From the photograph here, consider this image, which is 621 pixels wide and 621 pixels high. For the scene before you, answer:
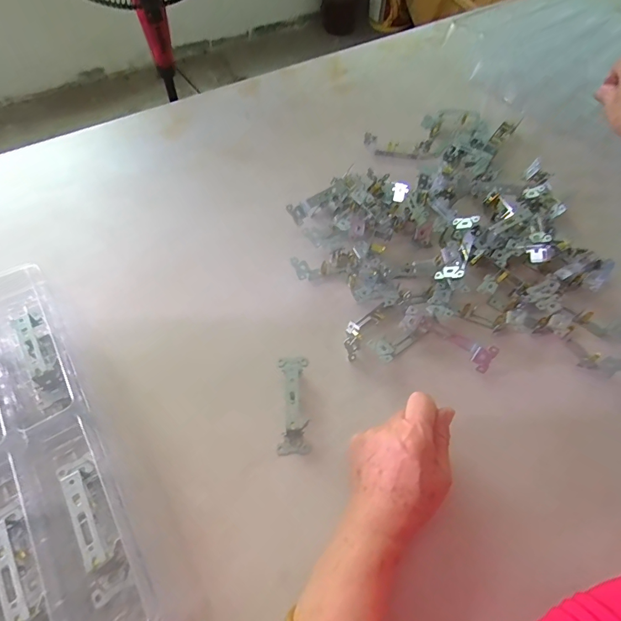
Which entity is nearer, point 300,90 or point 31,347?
point 31,347

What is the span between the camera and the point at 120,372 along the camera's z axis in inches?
18.05

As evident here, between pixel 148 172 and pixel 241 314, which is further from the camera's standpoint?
pixel 148 172

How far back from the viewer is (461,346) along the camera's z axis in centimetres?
47.6

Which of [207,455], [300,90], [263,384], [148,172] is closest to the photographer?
[207,455]

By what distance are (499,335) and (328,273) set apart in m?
0.217

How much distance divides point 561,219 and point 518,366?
0.264 meters

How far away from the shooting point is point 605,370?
451 mm

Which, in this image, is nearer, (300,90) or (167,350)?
(167,350)

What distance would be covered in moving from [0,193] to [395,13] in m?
2.461

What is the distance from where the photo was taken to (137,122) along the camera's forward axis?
2.234ft

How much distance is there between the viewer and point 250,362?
0.481 meters

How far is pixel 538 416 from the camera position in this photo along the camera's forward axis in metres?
0.435

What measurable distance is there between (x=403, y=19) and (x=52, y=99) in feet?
6.207

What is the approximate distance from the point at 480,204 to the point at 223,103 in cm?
46.0

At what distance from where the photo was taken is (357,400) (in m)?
0.442

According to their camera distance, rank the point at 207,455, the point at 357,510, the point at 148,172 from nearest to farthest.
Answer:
the point at 357,510
the point at 207,455
the point at 148,172

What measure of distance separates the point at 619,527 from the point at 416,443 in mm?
221

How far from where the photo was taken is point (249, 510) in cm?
38.3

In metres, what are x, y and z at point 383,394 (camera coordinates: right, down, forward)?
(0.080, 0.092, 0.450)

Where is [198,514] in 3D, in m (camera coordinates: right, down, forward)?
(-0.102, 0.187, 0.377)

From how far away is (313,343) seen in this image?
1.575 feet

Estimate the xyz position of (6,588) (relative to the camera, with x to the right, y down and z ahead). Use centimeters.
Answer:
(-19.9, 18.2, 27.0)
